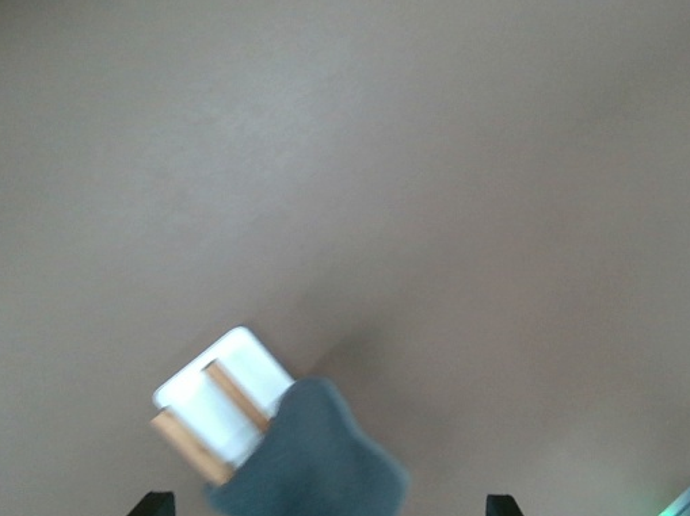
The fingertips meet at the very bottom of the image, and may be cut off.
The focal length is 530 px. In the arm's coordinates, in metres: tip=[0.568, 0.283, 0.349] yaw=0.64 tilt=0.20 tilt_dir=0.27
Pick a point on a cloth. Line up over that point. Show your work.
Cloth: at (317, 493)
Spot straight below the gripper: (287, 312)
Offset right in the image ≈ 0.013 m
Offset up in the image ≈ -0.126 m
Image right, in the arm's axes = (cos(yaw), sin(yaw)) = (cos(0.64), sin(0.64)) = (0.802, 0.597)
Image up, in the arm's axes = (-sin(yaw), cos(yaw)) = (-0.597, 0.802)
Move = offset right · image right + offset up · image up = 0.013 · (0.802, 0.597) + (-0.126) · (-0.597, 0.802) = (0.086, -0.093) m
New position = tip + move = (0.568, 0.283) + (0.086, -0.093) = (0.654, 0.190) m
Length of the move = √(0.086² + (-0.093)²) = 0.127 m
Lined up to begin with (within 0.02 m)? 0.127 ≥ 0.02, so no
